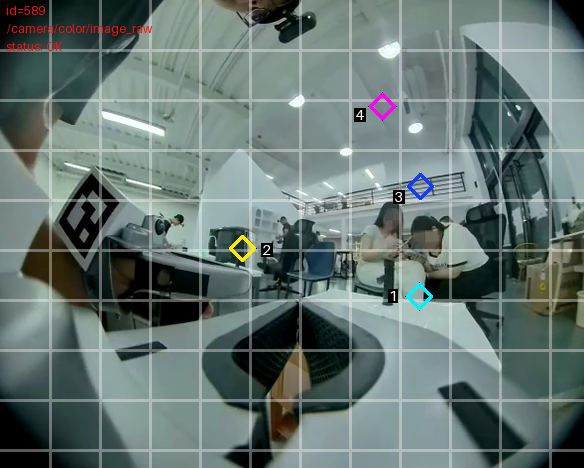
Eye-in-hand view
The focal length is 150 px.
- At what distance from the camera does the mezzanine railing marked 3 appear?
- Estimated at 4.30 m.
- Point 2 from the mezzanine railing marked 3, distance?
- Roughly 6.20 m in a straight line.
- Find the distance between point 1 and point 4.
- Straight line: 5.26 m.
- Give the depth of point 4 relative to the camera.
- Maybe 3.18 m.
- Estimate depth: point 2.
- Close to 2.59 m.
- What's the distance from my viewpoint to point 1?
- 0.72 m from the camera.
